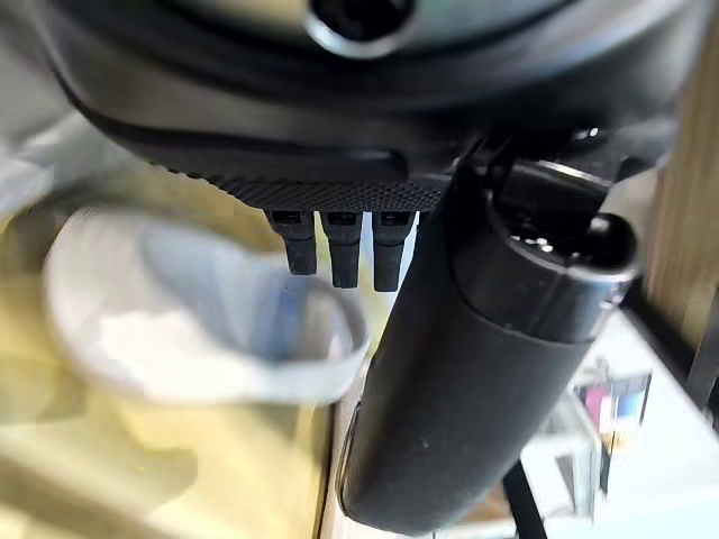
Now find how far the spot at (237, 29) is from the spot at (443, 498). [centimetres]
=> 8.8 cm
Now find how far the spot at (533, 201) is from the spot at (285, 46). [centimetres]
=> 3.7 cm
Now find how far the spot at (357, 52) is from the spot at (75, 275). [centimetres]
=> 14.9 cm
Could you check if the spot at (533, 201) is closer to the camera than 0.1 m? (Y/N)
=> Y
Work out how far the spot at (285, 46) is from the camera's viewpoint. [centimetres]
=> 3.8 cm
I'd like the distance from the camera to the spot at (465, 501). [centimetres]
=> 7.4 cm
